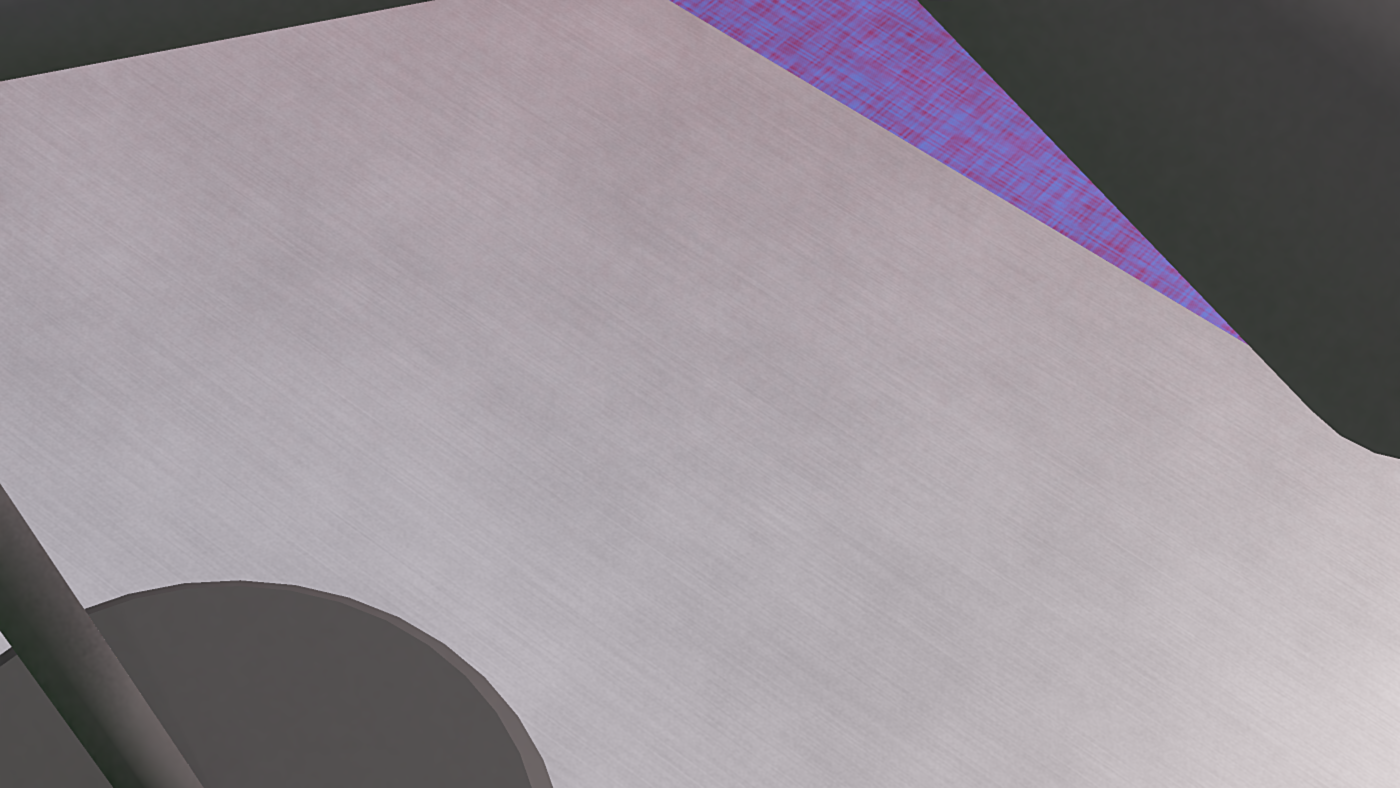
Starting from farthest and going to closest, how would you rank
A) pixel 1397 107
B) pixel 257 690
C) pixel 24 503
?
1. pixel 24 503
2. pixel 257 690
3. pixel 1397 107

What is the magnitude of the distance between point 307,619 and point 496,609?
0.043 meters

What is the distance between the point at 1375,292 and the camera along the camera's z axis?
286 millimetres

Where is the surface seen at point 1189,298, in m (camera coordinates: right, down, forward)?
(0.345, -0.067, 1.742)

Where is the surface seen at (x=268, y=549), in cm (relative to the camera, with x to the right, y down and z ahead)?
(-8.5, 3.1, 48.6)

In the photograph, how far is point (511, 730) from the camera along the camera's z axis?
0.446 metres

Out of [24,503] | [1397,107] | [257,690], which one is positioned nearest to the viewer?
[1397,107]

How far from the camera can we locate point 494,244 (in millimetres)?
548

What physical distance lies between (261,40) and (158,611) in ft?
0.587

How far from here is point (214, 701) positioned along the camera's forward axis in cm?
44.0

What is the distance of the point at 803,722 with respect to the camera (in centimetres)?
47.5

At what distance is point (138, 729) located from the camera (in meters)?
0.388

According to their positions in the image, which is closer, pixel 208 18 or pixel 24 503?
pixel 208 18

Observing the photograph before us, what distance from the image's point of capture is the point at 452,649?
476 millimetres

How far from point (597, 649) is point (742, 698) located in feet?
0.097

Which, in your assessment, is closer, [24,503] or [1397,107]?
[1397,107]

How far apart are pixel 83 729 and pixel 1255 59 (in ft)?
0.698

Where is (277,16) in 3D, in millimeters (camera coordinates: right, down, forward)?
(-47, -42, 278)

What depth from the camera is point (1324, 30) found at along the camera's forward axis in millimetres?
266

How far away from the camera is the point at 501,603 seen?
485 millimetres

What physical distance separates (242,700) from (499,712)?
0.046 metres

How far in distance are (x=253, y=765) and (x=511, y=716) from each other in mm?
48

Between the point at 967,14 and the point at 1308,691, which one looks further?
the point at 1308,691
